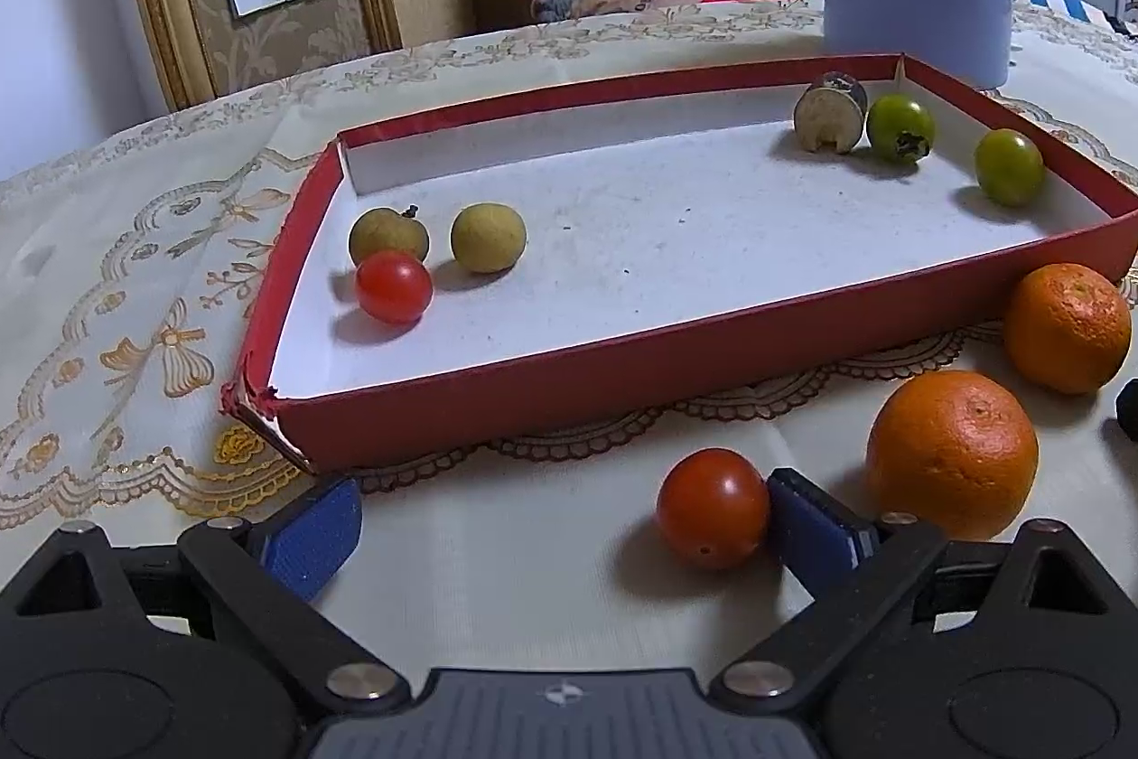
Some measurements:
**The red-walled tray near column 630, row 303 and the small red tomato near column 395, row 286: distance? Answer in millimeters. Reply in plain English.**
Straight-line distance, the red-walled tray near column 630, row 303 to the small red tomato near column 395, row 286: 79 millimeters.

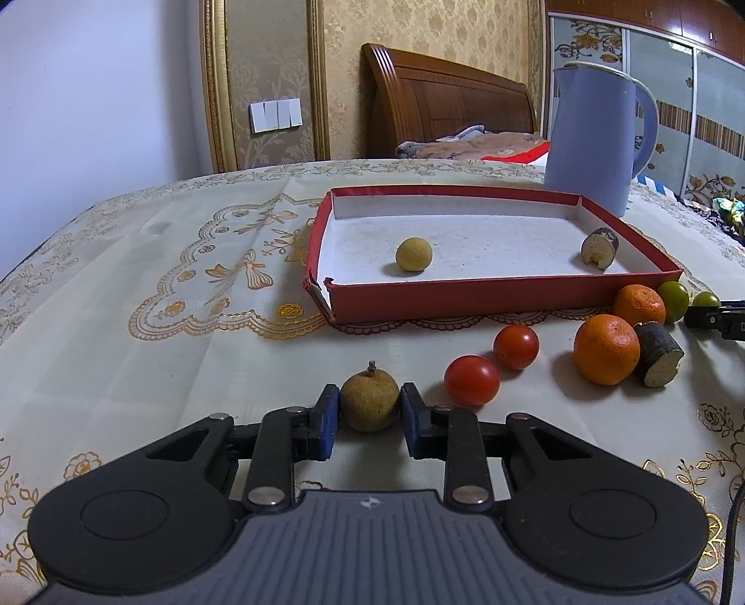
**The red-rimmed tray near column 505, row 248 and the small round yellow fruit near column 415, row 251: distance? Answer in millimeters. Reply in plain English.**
Straight-line distance, the red-rimmed tray near column 505, row 248 to the small round yellow fruit near column 415, row 251: 104 millimeters.

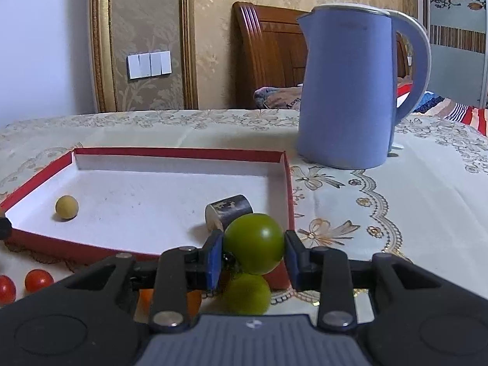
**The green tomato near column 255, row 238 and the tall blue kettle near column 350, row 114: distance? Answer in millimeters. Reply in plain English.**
Straight-line distance, the green tomato near column 255, row 238 to the tall blue kettle near column 350, row 114: 299 millimeters.

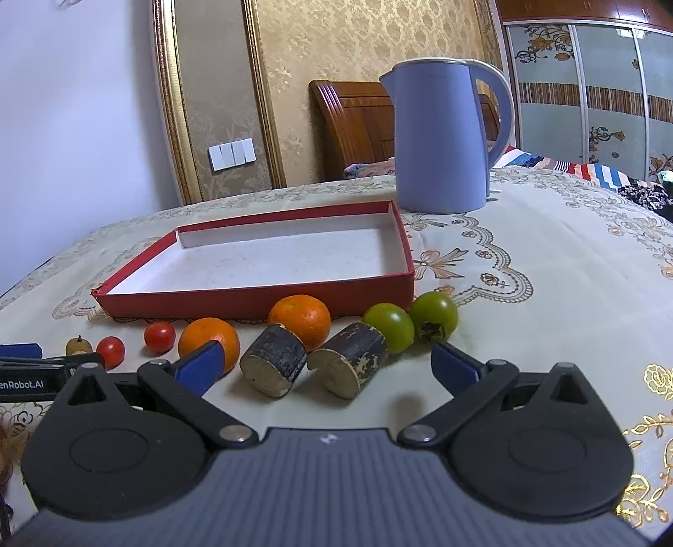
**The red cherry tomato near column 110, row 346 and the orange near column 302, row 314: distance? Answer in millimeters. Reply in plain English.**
Straight-line distance, the red cherry tomato near column 110, row 346 to the orange near column 302, row 314: 165 millimeters.

